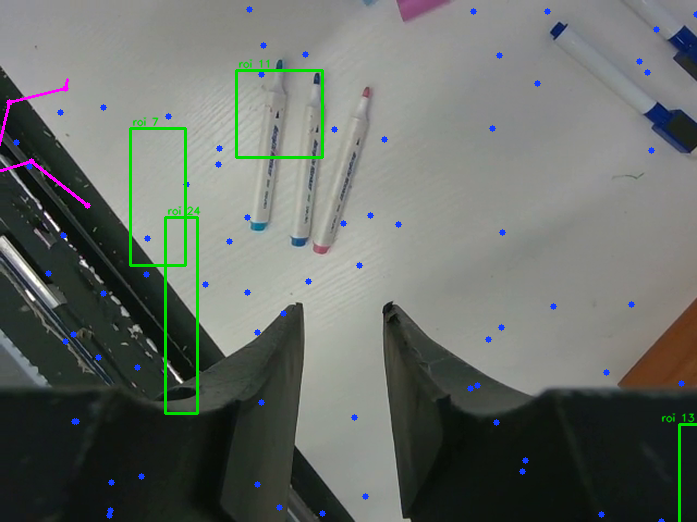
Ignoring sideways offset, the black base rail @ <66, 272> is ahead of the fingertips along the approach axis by 127 millimetres.
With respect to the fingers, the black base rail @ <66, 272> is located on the left.
